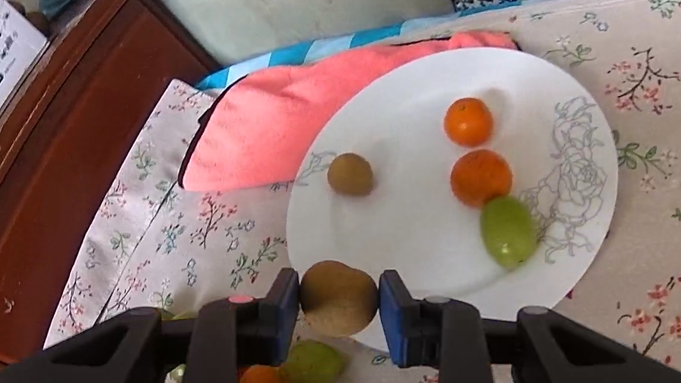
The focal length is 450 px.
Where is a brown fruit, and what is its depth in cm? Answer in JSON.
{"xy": [337, 295], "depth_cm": 13.3}
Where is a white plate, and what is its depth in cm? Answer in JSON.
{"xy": [552, 131], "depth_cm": 23.9}
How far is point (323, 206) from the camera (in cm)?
29.6
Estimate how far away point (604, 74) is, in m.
0.250
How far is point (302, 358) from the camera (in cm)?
22.8
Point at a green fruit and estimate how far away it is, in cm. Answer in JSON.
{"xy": [508, 230], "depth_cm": 20.3}
